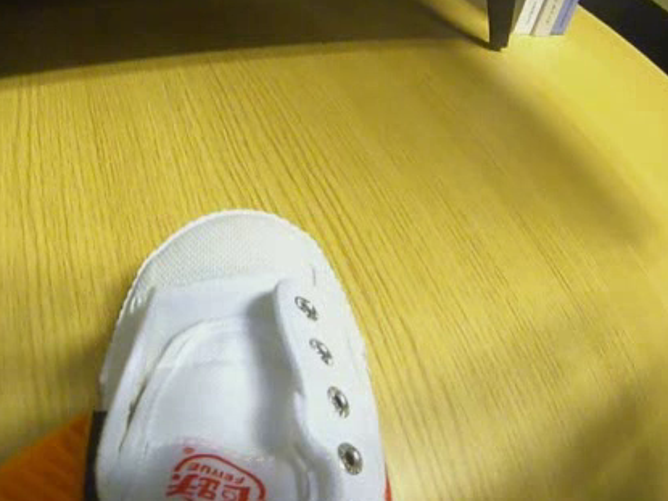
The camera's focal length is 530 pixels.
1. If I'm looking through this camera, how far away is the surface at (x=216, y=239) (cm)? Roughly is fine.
17 centimetres.
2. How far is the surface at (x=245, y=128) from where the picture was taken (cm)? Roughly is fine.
27 centimetres.
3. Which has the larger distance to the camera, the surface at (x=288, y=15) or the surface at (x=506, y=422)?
The surface at (x=288, y=15).
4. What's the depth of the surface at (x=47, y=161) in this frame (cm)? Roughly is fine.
22 centimetres.
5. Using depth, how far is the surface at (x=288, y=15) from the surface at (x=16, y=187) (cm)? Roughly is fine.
25 centimetres.
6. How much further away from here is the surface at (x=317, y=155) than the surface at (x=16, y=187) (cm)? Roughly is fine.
7 centimetres.
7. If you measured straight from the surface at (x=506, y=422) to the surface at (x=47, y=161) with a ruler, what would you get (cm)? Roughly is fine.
26 centimetres.
